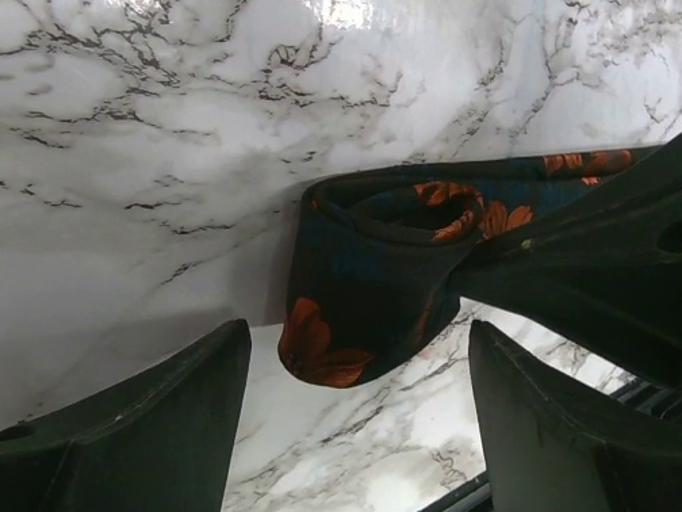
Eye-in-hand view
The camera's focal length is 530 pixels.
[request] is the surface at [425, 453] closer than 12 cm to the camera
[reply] No
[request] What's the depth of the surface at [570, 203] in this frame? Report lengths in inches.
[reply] 6.0 in
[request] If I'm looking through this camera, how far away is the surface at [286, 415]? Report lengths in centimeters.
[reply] 18.7 cm
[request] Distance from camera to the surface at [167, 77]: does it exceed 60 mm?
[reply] Yes
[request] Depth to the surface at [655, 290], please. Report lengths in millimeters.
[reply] 142 mm
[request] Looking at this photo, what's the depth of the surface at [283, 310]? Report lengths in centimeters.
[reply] 17.3 cm
